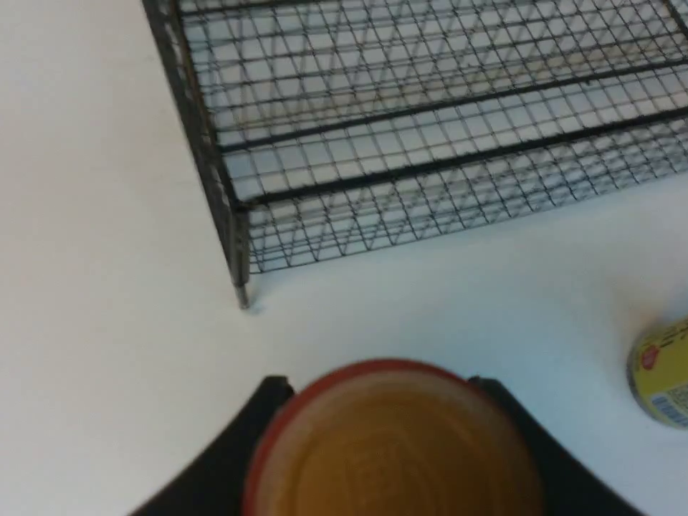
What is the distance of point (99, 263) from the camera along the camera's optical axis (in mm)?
324

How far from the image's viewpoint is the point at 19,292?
1.026 ft

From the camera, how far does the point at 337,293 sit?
1.111ft

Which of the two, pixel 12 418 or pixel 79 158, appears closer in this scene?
pixel 12 418

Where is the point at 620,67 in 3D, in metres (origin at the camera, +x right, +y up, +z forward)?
(0.189, 0.131, 0.439)

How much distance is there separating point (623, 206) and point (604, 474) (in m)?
0.163

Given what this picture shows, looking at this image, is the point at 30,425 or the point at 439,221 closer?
the point at 30,425

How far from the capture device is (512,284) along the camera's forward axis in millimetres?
358

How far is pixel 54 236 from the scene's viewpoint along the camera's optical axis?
32.6cm

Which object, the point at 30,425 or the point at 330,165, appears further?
the point at 330,165

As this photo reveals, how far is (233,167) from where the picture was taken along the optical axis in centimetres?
35.7

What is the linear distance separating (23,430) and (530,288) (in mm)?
261

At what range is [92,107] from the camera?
14.13 inches

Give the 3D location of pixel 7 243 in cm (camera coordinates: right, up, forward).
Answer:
(-16.2, 0.7, 32.1)

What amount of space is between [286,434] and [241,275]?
0.665ft

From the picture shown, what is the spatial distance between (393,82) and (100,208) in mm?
185

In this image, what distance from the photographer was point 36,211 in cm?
33.0
